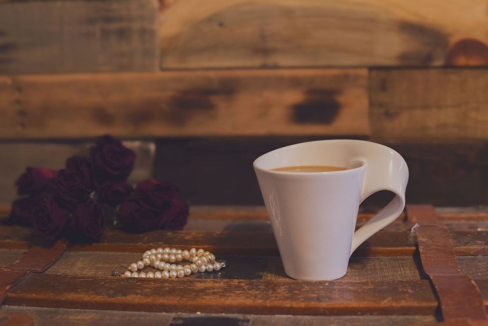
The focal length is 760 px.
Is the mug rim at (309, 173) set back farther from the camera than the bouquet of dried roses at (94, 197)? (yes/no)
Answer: no
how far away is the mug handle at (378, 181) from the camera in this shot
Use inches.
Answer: 24.0 in
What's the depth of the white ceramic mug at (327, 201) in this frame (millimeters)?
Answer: 590 mm
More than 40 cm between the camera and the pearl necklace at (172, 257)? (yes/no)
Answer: yes
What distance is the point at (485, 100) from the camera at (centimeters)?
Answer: 84.8 cm
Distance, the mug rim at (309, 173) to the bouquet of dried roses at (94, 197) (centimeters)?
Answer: 26.4 cm
